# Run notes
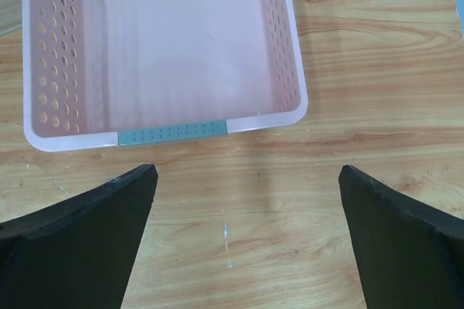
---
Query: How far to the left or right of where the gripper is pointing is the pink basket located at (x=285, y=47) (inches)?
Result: Around 1.1 inches right.
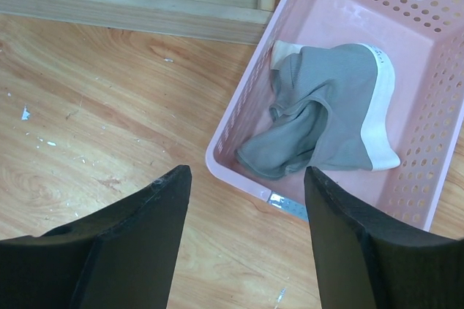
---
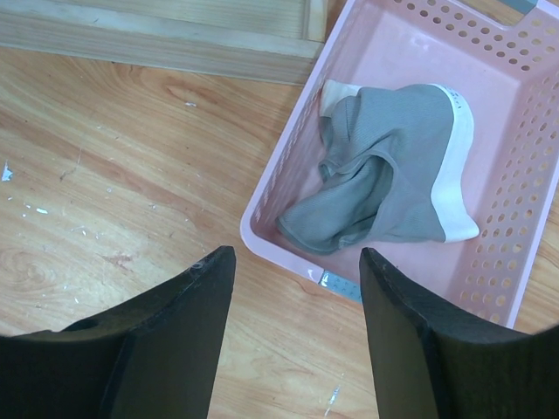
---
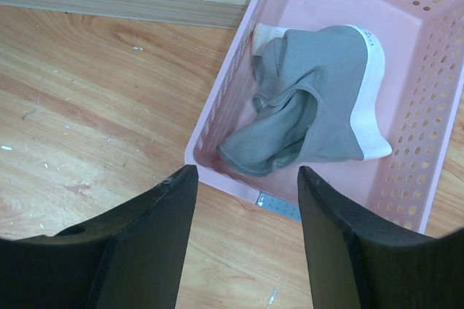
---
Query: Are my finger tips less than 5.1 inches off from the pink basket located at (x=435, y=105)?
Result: No
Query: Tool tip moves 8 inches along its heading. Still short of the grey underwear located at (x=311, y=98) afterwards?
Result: No
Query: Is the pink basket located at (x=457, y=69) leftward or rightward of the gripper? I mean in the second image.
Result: Pretty sure it's right.
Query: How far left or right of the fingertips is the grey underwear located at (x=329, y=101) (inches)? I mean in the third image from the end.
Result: Roughly 2.9 inches right for the grey underwear located at (x=329, y=101).
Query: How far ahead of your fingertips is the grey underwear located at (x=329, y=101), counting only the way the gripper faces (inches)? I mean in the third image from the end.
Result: 5.4 inches forward.
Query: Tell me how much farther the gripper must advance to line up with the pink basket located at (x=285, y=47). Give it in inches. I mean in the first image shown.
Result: Roughly 5.9 inches.
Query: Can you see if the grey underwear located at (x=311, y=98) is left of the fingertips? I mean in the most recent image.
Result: No
